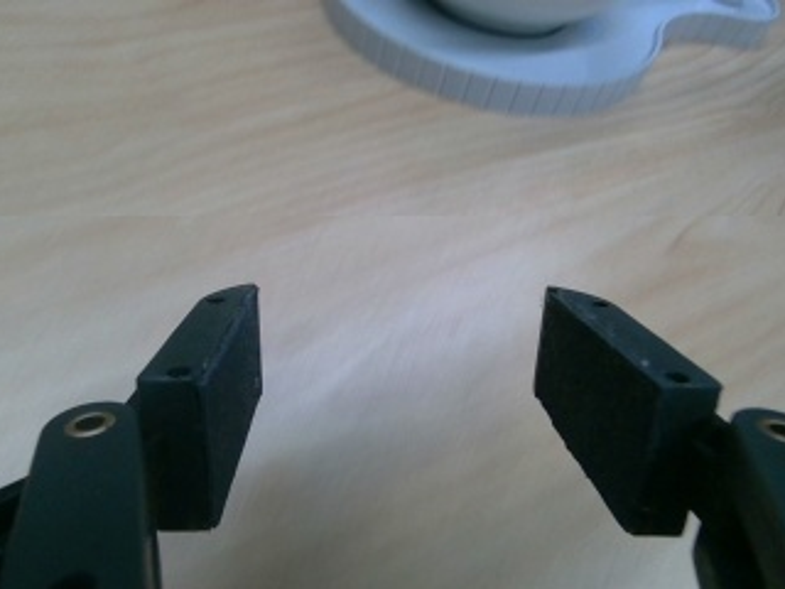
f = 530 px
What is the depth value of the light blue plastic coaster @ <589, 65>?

23.6 cm.

